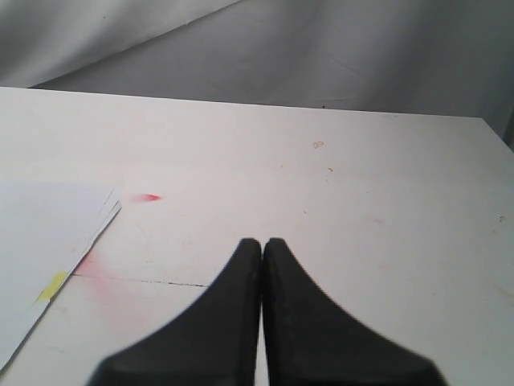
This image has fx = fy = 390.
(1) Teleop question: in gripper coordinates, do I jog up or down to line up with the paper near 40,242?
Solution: down
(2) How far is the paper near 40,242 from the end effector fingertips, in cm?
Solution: 32.4 cm
